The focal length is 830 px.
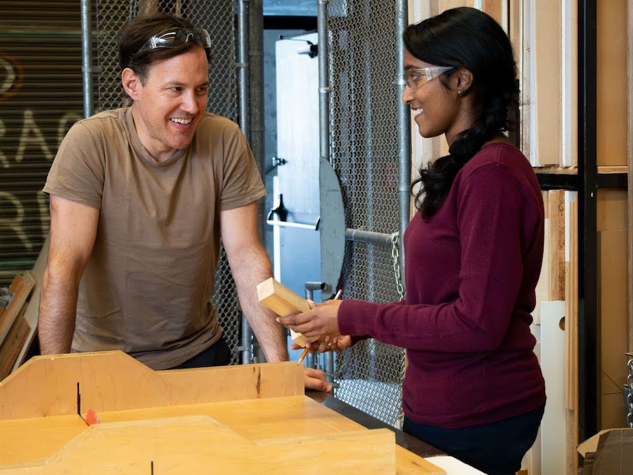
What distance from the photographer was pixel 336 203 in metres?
5.13

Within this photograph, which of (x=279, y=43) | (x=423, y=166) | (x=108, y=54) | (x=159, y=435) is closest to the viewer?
(x=159, y=435)

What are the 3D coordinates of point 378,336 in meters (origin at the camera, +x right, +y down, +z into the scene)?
(0.16, 0.25, 2.15)

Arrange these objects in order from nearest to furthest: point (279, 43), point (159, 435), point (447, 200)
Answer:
point (159, 435) → point (447, 200) → point (279, 43)

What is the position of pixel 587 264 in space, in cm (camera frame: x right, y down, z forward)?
(131, 13, 404)

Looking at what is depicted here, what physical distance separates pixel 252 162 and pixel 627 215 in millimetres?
2079

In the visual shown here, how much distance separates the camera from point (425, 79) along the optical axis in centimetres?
223

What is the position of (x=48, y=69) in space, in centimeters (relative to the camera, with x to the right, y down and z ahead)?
(-187, -117, 578)

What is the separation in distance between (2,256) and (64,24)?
1.68 metres

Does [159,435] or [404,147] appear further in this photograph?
[404,147]

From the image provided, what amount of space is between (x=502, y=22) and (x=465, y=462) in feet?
9.07

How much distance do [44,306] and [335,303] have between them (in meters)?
0.94

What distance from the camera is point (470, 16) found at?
2173 mm

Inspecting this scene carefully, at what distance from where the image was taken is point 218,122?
299cm

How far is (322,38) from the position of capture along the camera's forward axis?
509cm

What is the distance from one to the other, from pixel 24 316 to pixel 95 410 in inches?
130

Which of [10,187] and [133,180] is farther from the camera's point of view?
[10,187]

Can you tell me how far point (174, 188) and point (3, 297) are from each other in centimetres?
341

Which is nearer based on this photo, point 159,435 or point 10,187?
point 159,435

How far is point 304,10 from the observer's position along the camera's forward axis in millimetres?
9843

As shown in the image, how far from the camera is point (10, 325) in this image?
5.25 metres

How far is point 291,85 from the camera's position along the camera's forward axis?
8076 mm

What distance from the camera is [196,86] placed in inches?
108
